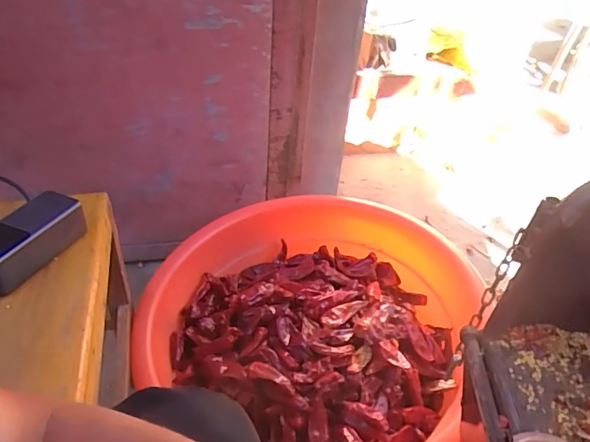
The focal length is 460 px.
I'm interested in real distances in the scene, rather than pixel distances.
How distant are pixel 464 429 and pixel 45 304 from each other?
1.715 ft

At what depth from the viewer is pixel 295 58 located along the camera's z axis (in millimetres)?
875

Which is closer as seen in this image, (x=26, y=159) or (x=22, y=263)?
(x=22, y=263)

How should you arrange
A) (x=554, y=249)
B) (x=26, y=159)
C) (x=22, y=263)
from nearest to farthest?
1. (x=554, y=249)
2. (x=22, y=263)
3. (x=26, y=159)

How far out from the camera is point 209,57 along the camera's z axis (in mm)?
807

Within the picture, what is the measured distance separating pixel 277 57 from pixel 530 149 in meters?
1.137

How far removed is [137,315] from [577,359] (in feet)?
2.049

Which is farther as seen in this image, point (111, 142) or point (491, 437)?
point (111, 142)

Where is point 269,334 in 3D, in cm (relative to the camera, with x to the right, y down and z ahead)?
(-4.3, 19.2, 77.6)

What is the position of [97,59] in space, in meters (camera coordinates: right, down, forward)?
(-0.330, -0.271, 0.783)

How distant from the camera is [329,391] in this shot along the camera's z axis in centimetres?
66.8

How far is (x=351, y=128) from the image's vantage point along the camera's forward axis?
1.408 m

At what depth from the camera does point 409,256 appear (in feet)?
2.925

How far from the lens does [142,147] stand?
909mm

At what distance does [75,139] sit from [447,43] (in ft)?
3.257

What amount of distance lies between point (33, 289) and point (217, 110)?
1.618ft

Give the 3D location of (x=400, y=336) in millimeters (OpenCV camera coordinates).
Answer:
(181, 197, 769)

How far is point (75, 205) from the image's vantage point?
0.553 m

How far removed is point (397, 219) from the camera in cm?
89.6

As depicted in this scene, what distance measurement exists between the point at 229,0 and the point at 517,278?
0.628m

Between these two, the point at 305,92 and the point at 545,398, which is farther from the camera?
the point at 305,92

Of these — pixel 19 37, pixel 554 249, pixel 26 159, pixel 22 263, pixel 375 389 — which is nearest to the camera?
pixel 554 249

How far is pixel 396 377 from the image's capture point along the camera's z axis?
0.716 meters
